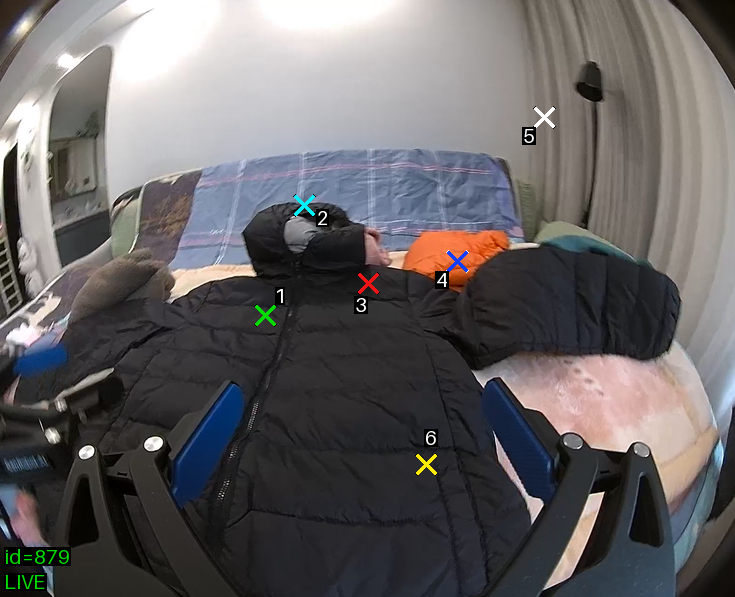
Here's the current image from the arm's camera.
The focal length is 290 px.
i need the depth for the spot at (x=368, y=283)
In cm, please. 47.1
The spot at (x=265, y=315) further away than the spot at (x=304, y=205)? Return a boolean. False
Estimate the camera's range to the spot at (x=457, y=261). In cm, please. 48.6
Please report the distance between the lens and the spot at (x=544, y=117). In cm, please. 114.0
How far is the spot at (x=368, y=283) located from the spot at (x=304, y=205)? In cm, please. 21.6
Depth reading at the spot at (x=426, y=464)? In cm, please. 19.1
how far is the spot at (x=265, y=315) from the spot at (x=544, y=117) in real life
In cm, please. 171.3
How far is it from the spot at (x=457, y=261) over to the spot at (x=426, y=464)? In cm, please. 37.1
